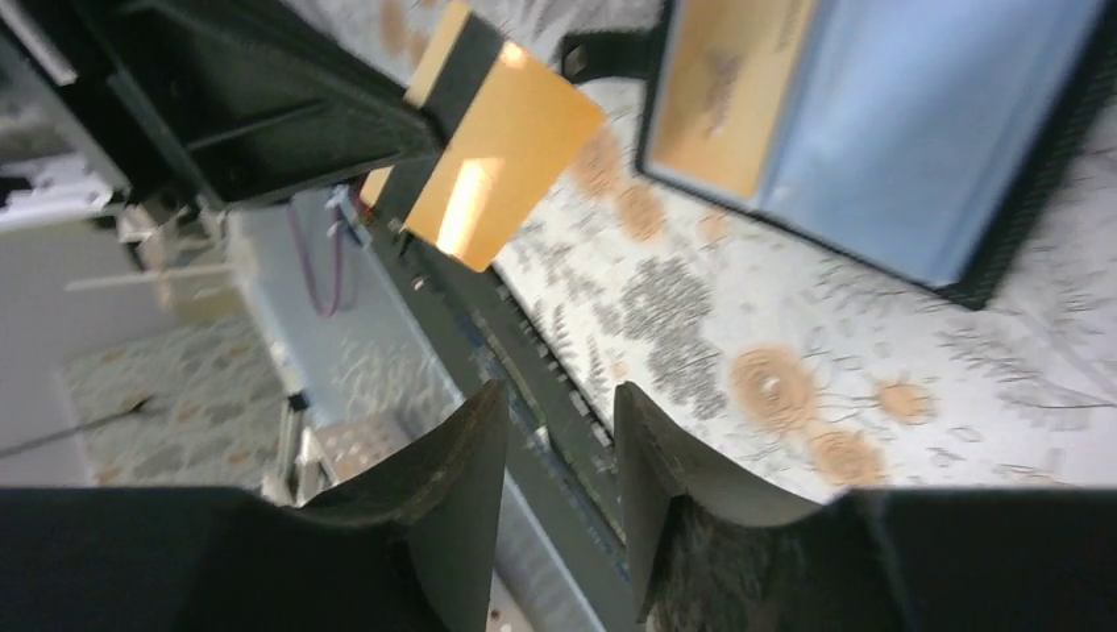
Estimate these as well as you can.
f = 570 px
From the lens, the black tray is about 242 mm away.
